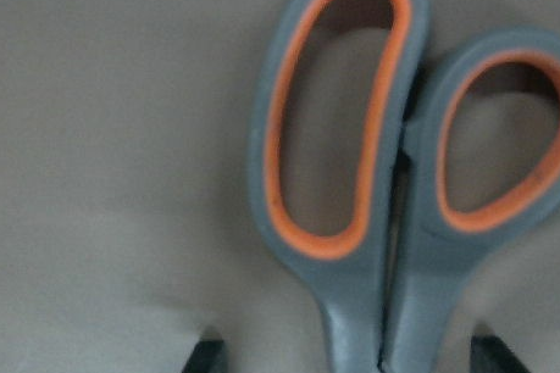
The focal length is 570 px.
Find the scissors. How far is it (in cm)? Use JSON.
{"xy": [382, 346], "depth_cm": 13.8}
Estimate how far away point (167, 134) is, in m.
0.137
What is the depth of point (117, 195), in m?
0.139
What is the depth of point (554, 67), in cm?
12.5
